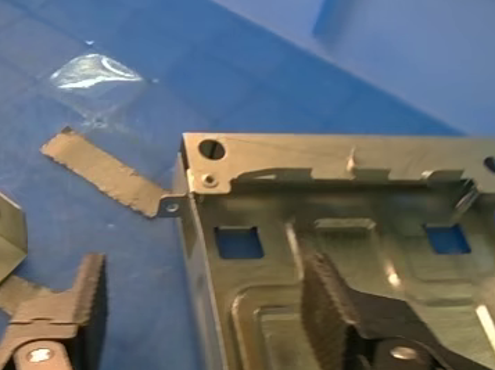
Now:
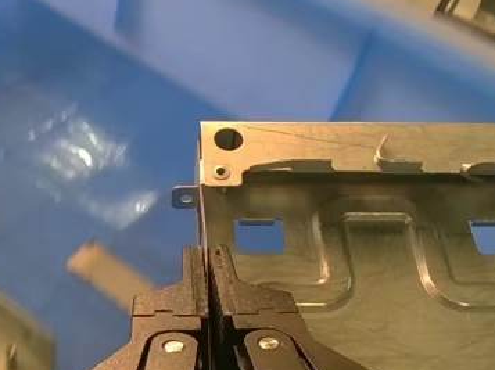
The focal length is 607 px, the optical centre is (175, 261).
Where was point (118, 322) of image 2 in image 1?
[96, 206]
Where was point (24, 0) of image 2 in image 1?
out of view
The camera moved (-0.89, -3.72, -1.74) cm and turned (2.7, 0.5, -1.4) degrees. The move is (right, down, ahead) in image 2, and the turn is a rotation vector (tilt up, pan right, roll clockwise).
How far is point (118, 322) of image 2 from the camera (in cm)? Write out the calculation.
Same point in image 1: (96, 206)
Lens distortion: small
Corrected for the turn = (96, 206) rotated by (-2.7, -0.5, 1.4) degrees = (92, 233)
Shift in y = 233 - 322 = -89 px
Pixels from centre = 233 - 261 = -28 px
Depth = (focal length · move down - pixels from centre · move ahead) / shift = (607 · (-3.72) - (-28) · (-1.74)) / (-89) = (-2258.04 - 48.72) / (-89) = -2306.76 / (-89) = 25.9 cm
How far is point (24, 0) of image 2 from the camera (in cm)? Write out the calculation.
Same point in image 1: out of view, so can't triangulate
Estimated depth ≈ 38.9 cm
